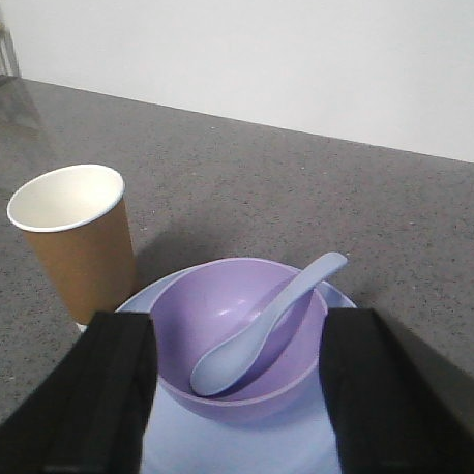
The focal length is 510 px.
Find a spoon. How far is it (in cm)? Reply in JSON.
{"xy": [264, 319], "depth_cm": 38.5}
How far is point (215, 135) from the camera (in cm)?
73.9
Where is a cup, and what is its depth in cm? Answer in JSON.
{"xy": [77, 240], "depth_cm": 37.5}
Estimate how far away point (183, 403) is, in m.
0.336
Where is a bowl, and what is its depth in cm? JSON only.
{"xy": [212, 306], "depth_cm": 42.4}
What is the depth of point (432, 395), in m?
0.080
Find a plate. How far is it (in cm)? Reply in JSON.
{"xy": [248, 442], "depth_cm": 35.1}
